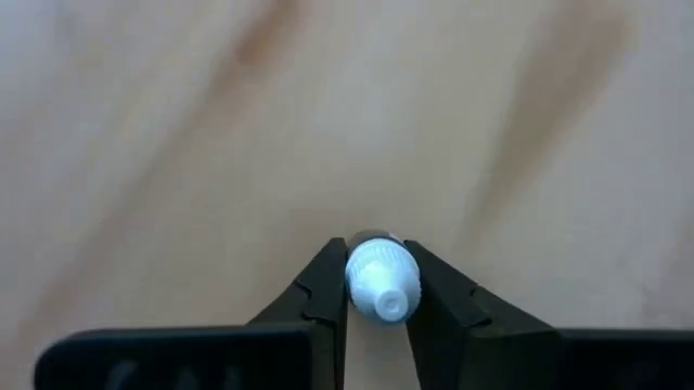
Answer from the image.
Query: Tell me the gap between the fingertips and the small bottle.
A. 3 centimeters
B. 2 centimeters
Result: A
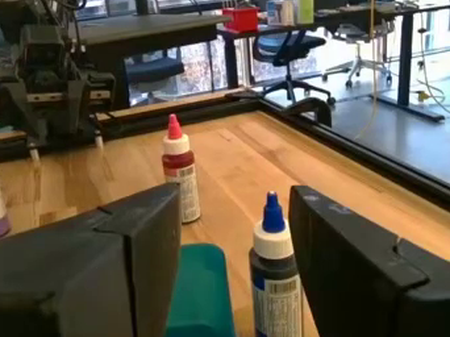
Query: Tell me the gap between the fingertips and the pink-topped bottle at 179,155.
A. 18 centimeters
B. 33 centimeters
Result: B
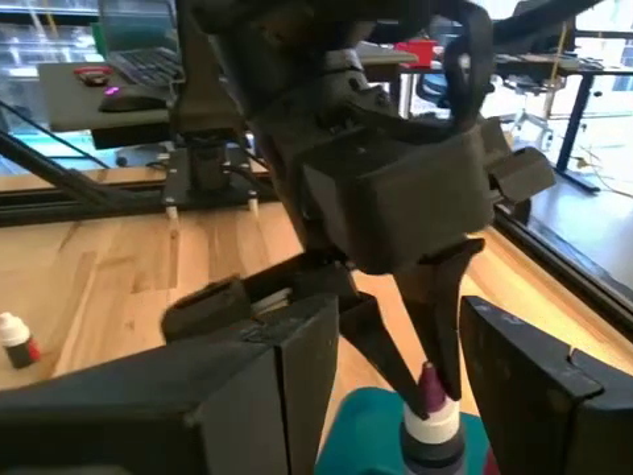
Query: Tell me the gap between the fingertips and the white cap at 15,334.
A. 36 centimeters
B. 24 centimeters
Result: A
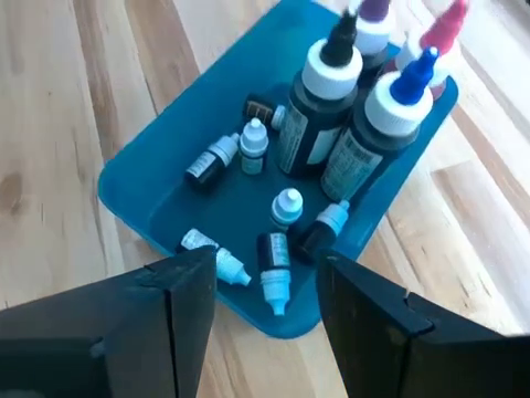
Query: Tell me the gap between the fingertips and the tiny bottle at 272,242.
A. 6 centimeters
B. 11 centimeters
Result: B
